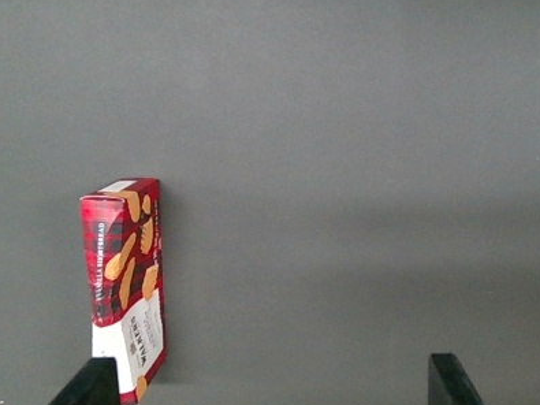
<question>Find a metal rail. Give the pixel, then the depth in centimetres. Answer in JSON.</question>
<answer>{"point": null, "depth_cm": null}</answer>
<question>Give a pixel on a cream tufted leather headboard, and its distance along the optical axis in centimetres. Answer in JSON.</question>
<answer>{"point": null, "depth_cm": null}</answer>
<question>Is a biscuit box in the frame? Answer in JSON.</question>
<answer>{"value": true}</answer>
